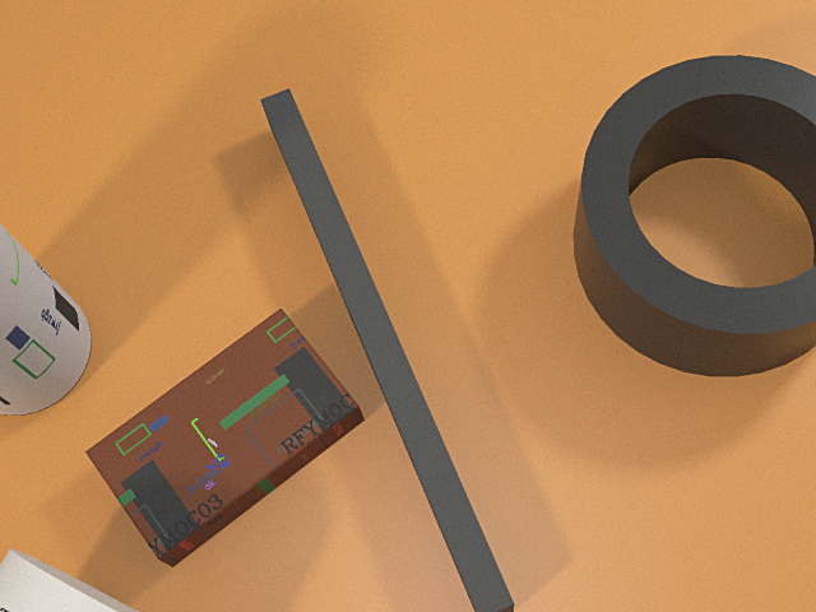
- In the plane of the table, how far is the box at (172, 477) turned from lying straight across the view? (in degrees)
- 38°.
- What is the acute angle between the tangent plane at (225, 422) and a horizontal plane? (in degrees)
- 0°.
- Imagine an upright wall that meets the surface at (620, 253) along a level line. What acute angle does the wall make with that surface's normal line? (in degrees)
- 0°.
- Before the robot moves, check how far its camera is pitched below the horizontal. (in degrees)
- 68°.
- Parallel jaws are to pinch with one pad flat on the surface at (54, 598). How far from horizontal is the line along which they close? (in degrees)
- 88°.
